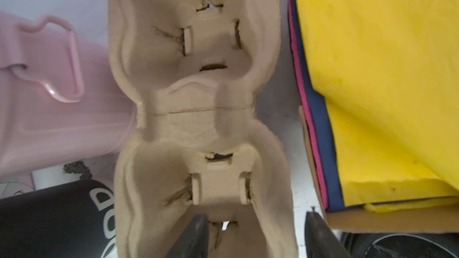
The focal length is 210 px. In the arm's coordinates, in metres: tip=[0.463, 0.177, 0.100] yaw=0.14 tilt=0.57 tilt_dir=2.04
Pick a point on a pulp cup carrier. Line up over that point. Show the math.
Pulp cup carrier: pixel (198, 103)
Where the gripper would land: (258, 206)
Gap right in the picture ≈ -0.033 m
Gap up in the picture ≈ 0.051 m
Picture right, in the arm's axes = (cos(yaw), sin(yaw)) = (cos(0.14), sin(0.14)) = (0.990, 0.140)
Picture up, in the arm's axes = (-sin(yaw), cos(yaw)) = (-0.140, 0.990)
Move = gap right × picture right + gap up × picture up = -0.033 × (0.990, 0.140) + 0.051 × (-0.140, 0.990) = (-0.040, 0.046) m
Goal = tip + move = (0.463, 0.177) + (-0.040, 0.046) = (0.423, 0.223) m
Length of the move = √((-0.040)² + 0.046²) = 0.061 m
Lined up before moving (within 0.02 m)? 0.061 ≥ 0.02, so no
